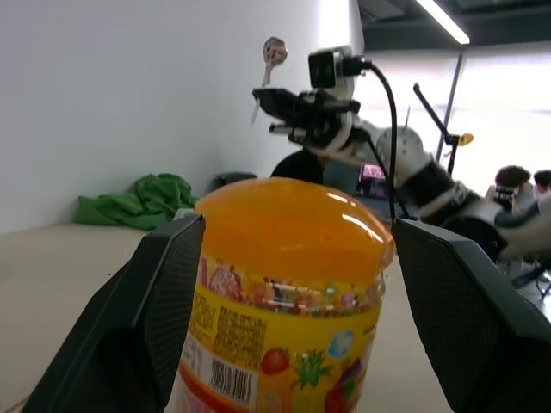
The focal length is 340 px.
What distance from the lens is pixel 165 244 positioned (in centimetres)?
7.3

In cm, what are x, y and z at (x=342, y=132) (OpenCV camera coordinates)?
(8.0, -9.1, 40.5)

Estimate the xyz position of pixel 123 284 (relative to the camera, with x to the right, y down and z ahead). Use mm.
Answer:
(-28, 14, 63)

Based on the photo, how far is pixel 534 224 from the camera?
0.366m

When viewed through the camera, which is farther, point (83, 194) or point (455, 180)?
point (83, 194)

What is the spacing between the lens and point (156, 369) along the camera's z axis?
6.3 cm

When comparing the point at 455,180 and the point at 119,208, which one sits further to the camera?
the point at 119,208

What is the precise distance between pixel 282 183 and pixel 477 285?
4.86 inches

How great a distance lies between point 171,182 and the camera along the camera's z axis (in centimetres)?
87.5

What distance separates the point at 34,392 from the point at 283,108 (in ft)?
1.177

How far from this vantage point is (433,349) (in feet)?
0.249

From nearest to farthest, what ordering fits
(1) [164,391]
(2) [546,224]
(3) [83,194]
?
(1) [164,391] < (2) [546,224] < (3) [83,194]

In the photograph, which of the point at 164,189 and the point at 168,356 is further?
the point at 164,189

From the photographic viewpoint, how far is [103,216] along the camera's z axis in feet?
2.477

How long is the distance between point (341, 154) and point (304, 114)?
8.0cm

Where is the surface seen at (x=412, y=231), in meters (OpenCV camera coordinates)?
(0.037, 0.007, 0.092)

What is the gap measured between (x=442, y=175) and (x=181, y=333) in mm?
416

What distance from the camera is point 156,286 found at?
64mm

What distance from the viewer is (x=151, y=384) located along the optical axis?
6.4cm

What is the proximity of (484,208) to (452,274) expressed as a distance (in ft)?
1.302

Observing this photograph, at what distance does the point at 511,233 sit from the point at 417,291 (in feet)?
1.219

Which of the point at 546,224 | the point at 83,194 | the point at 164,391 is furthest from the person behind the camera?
the point at 83,194

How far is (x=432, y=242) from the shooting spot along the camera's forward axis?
80 mm
